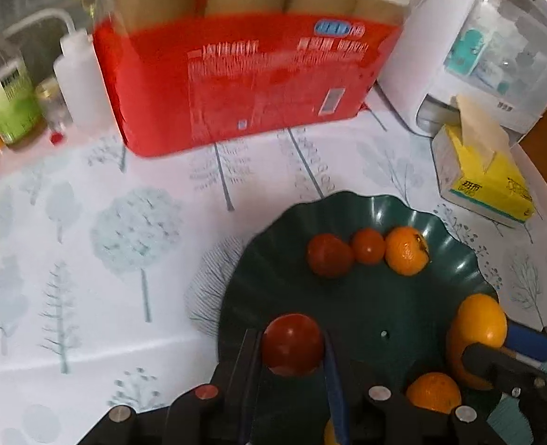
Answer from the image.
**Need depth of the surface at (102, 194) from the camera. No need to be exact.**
0.25 m

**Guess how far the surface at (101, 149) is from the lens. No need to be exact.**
0.28 m

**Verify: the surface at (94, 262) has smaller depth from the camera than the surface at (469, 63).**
yes

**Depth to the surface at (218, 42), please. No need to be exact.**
0.18 m

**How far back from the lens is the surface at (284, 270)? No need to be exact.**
0.21 m

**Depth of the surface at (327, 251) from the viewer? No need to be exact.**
0.20 m

